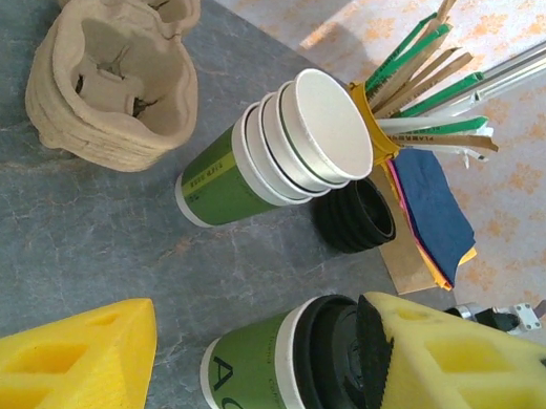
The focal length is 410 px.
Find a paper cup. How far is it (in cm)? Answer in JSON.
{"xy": [324, 126], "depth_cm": 29.2}
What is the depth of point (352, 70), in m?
0.760
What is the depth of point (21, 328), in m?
0.254
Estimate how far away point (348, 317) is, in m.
0.261
